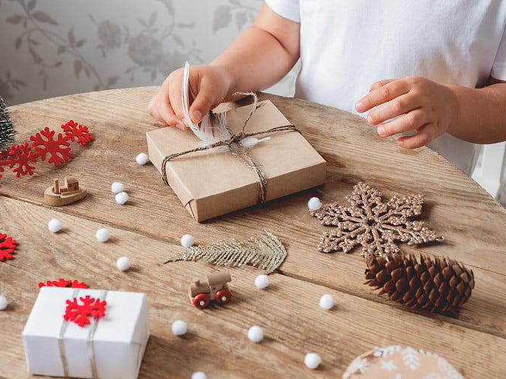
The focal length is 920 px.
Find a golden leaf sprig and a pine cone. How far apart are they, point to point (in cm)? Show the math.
Golden leaf sprig: at (238, 253), depth ≈ 85.8 cm
Pine cone: at (421, 282), depth ≈ 79.5 cm
Gap in the image plane ≈ 15.8 cm
Depth gap = 85.8 - 79.5 = 6.3 cm
Straight-line distance = sqrt(gap in the image plane^2 + depth gap^2) = sqrt(15.8^2 + 6.3^2) = 17.0 cm
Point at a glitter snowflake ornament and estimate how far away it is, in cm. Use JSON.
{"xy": [373, 223], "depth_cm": 89.3}
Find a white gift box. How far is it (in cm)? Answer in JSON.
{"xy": [88, 341], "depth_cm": 72.8}
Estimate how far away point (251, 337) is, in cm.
77.4
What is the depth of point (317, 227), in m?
0.894
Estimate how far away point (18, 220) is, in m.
0.894
